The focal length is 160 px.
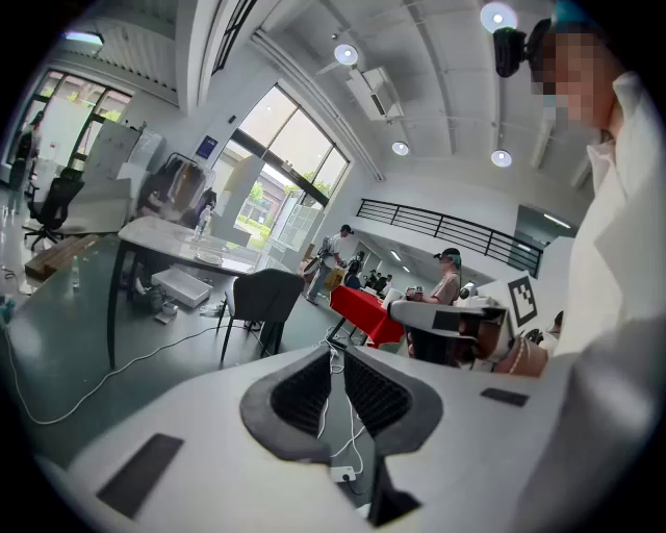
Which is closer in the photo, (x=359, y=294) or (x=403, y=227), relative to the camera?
(x=359, y=294)

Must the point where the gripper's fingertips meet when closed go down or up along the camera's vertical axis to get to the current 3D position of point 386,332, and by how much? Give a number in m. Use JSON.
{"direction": "down", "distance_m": 0.583}

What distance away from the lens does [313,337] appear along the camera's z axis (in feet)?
6.42

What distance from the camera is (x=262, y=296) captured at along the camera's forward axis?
2.858ft

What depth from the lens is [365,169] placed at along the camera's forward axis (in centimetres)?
565.6

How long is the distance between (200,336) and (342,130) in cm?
607.7

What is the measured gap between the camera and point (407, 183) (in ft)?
16.82

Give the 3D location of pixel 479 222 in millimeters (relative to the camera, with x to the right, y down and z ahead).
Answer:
(4169, -1320, 3502)

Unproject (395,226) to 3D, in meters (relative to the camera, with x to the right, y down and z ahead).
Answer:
(2.011, -1.373, 4.924)

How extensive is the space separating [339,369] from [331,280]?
171.98 inches

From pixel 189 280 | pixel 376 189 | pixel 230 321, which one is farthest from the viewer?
pixel 376 189

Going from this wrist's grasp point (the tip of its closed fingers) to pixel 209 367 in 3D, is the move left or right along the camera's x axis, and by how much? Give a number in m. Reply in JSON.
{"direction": "left", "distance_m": 0.876}

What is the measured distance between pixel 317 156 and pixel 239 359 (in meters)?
5.57

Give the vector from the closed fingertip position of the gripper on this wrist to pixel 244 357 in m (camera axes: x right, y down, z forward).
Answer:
(-0.761, 0.690, 0.970)

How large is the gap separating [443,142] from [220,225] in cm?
662.2

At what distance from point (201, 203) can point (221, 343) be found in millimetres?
2963

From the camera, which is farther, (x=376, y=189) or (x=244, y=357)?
(x=376, y=189)

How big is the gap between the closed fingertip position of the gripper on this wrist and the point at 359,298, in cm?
162.8

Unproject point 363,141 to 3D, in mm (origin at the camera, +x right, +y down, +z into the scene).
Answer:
(1016, -4567, 4690)

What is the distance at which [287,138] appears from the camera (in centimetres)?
361.6

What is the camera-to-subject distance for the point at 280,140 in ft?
11.48

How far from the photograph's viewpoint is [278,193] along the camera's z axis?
14.763 feet

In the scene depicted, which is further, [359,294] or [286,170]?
[286,170]

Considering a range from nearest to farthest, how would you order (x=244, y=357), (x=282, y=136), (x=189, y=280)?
(x=244, y=357), (x=189, y=280), (x=282, y=136)

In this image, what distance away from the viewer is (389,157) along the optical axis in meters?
5.78

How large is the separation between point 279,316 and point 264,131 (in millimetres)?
4659

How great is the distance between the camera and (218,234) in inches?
81.20
